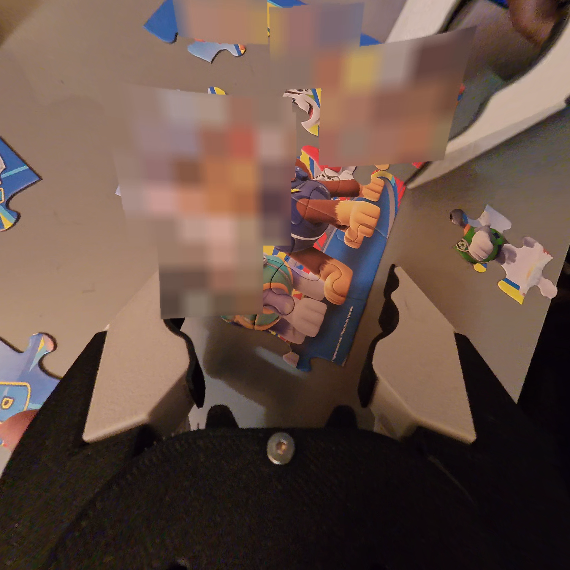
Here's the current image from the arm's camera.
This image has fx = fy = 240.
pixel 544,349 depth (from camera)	0.19 metres
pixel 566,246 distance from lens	0.17 metres
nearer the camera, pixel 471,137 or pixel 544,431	pixel 471,137
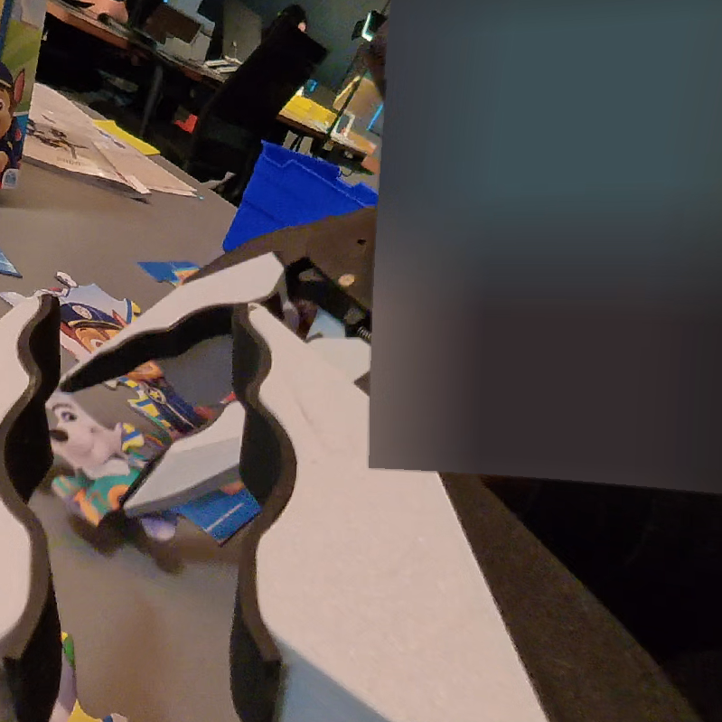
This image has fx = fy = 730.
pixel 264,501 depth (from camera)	0.11 metres
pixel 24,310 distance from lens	0.12 metres
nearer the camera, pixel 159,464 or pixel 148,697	pixel 148,697
